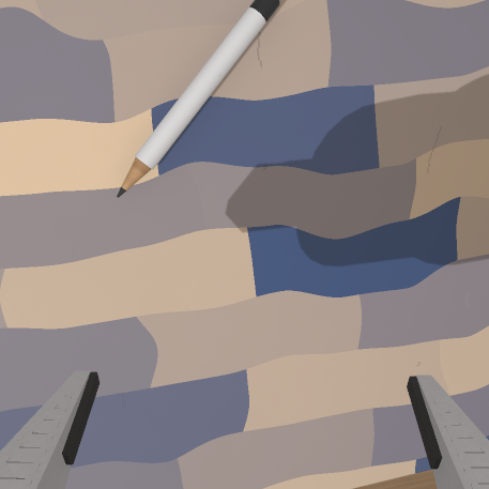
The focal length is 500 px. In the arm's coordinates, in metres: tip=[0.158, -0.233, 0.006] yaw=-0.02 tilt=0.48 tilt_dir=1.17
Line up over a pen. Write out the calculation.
Pen: at (201, 87)
Spot straight below the gripper: (220, 299)
Offset right in the image ~ -0.009 m
Offset up in the image ~ 0.086 m
Image right, in the arm's axes = (cos(yaw), sin(yaw)) = (cos(-0.02), sin(-0.02)) = (1.000, -0.020)
Image up, in the arm's axes = (-sin(yaw), cos(yaw)) = (0.020, 1.000)
Move = offset right * image right + offset up * image up = -0.009 * (1.000, -0.020) + 0.086 * (0.020, 1.000) = (-0.007, 0.086) m
Target = tip + move = (0.158, -0.233) + (-0.007, 0.086) = (0.151, -0.147) m
Length of the move = sqrt((-0.007)**2 + 0.086**2) = 0.086 m
Lined up before moving (within 0.02 m)? 0.086 >= 0.02, so no
